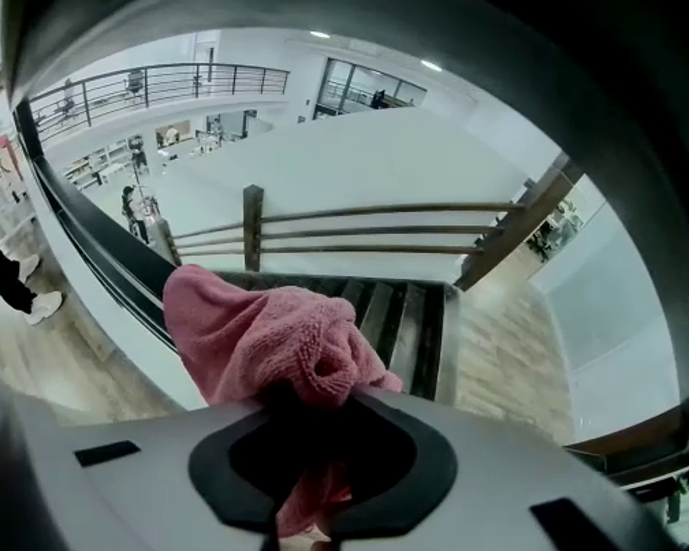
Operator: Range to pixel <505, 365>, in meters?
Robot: Estimated at 1.37 metres.
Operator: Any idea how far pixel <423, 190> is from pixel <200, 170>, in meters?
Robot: It comes to 2.43 metres.
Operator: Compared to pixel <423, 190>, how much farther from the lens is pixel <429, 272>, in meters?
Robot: Pixel <429, 272> sits 0.34 metres further back.
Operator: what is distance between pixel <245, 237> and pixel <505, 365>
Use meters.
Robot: They're about 2.84 metres apart.
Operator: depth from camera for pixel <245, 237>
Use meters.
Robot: It's 2.24 metres away.
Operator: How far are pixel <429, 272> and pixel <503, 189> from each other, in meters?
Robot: That's roughly 0.88 metres.
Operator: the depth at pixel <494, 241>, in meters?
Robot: Approximately 1.38 metres.
